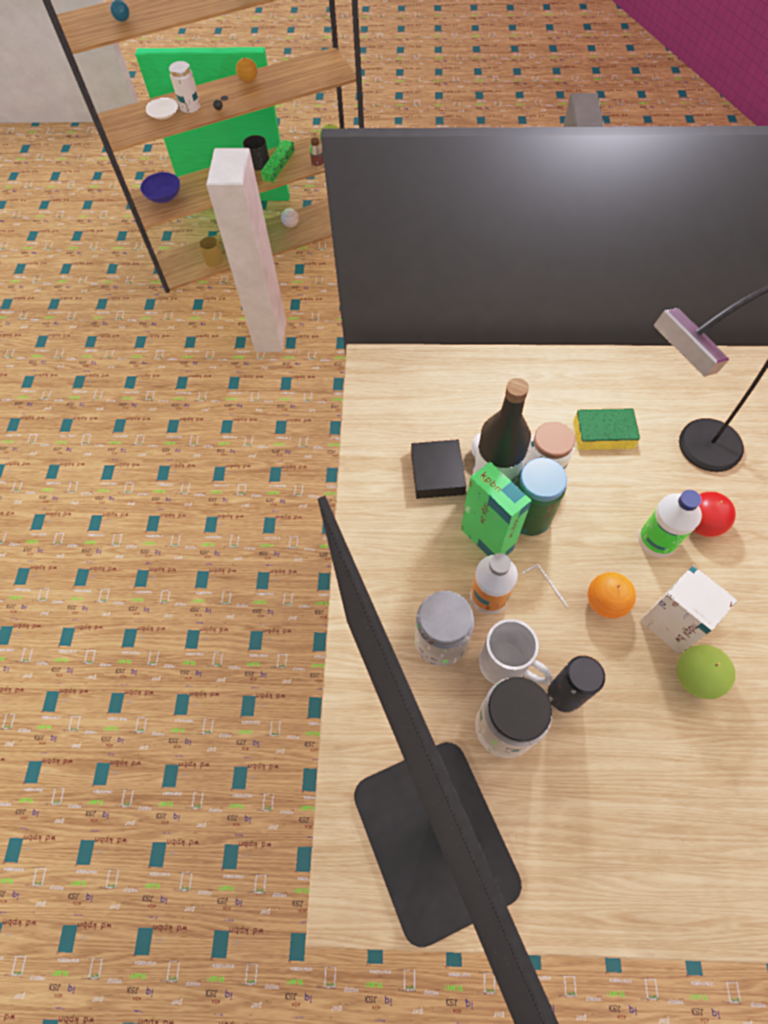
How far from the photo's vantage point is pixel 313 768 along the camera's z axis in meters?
1.812

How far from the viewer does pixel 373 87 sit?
3.211m

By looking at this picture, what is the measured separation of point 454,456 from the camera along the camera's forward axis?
116.8cm

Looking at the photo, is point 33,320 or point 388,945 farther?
point 33,320

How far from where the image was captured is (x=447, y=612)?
94.3cm

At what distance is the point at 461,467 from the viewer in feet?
3.798

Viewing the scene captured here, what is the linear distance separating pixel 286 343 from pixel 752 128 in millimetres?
1774

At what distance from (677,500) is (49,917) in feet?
5.815

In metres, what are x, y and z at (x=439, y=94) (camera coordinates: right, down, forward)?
(0.264, -1.989, 3.173)

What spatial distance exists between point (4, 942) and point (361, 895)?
4.261 feet

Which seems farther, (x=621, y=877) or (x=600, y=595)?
(x=600, y=595)

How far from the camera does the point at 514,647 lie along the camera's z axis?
3.407 feet

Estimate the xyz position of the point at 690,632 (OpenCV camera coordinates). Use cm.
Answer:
(44.4, 17.5, 96.5)

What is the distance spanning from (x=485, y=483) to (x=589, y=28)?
3.543m

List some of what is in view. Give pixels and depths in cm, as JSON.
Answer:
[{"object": "bottle", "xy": [506, 434], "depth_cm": 96.2}]

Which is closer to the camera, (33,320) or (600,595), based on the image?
(600,595)

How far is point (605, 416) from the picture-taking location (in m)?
1.194

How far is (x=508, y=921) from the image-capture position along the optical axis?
456mm
